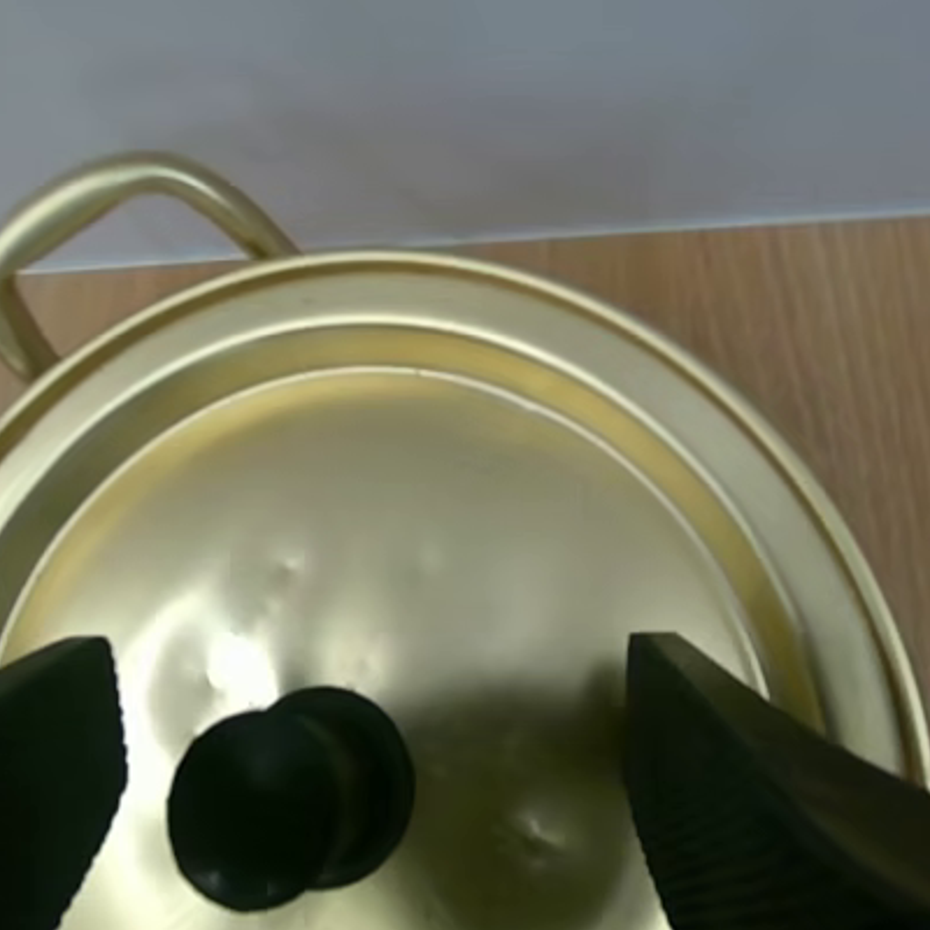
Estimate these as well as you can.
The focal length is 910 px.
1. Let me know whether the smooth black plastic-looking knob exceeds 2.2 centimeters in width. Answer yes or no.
Yes
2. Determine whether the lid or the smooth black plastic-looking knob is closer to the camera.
smooth black plastic-looking knob
